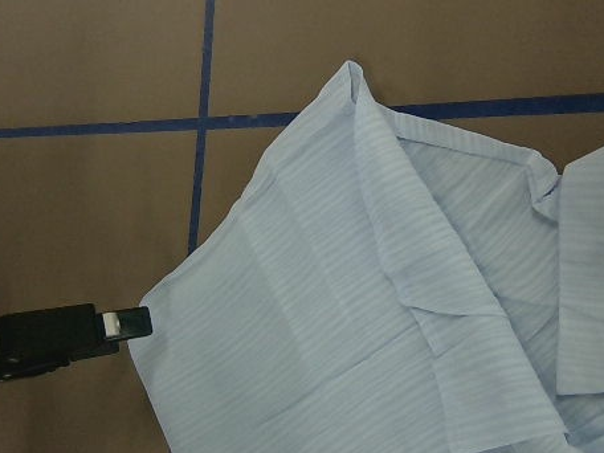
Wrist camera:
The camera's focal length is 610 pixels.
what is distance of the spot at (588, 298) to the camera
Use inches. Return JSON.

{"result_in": 12}

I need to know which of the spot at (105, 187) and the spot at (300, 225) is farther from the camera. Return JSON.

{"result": "spot at (105, 187)"}

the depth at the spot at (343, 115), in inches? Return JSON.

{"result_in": 16}

